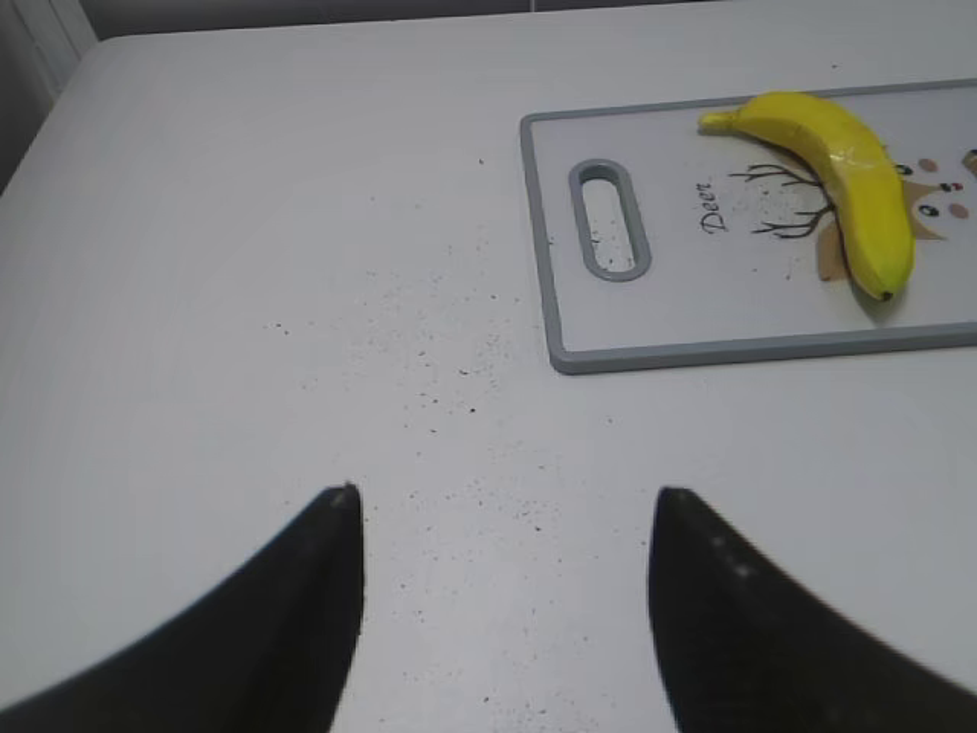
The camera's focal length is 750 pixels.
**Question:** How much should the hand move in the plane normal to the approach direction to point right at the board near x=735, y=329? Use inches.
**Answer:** right 5.1 in; down 2.5 in

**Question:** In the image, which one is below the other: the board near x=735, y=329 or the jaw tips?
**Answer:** the jaw tips

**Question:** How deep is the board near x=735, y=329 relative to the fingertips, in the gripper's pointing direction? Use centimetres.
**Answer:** 28.8 cm

